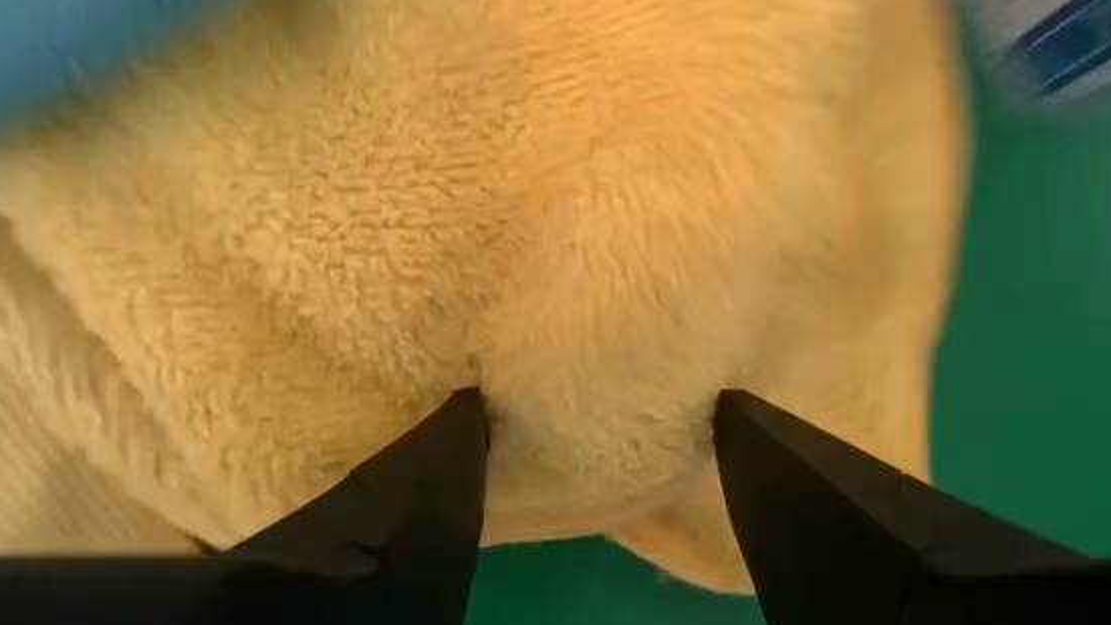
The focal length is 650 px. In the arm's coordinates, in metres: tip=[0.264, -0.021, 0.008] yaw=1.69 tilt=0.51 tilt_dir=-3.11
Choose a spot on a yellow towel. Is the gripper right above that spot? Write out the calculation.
Yellow towel: at (561, 200)
Where the gripper would land: (601, 434)
Offset right in the image ~ -0.007 m
Offset up in the image ~ 0.039 m
Image right, in the arm's axes = (cos(yaw), sin(yaw)) = (cos(1.69), sin(1.69)) = (-0.119, 0.993)
Image up, in the arm's axes = (-sin(yaw), cos(yaw)) = (-0.993, -0.119)
Move = offset right * image right + offset up * image up = -0.007 * (-0.119, 0.993) + 0.039 * (-0.993, -0.119) = (-0.038, -0.012) m
Goal = tip + move = (0.264, -0.021) + (-0.038, -0.012) = (0.226, -0.033) m
Distance to move = sqrt((-0.038)**2 + (-0.012)**2) = 0.040 m
Lined up (within 0.02 m)? 0.040 >= 0.02, so no
